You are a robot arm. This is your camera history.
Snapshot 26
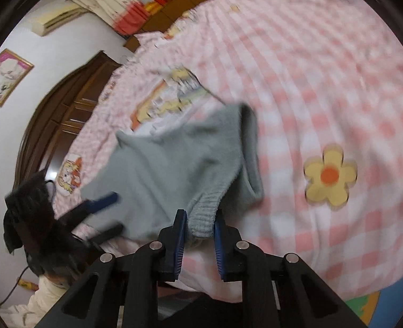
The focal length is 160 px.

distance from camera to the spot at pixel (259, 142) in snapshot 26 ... 143 mm.
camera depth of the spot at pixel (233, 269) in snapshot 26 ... 63 mm.
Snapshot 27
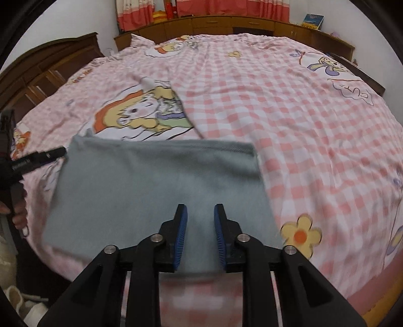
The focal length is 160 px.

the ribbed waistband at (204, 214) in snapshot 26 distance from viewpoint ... 112 mm.
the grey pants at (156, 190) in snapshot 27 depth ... 162 mm.
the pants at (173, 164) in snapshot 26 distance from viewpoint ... 207 mm.
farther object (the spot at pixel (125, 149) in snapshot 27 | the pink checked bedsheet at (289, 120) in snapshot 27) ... The pink checked bedsheet at (289, 120) in snapshot 27.
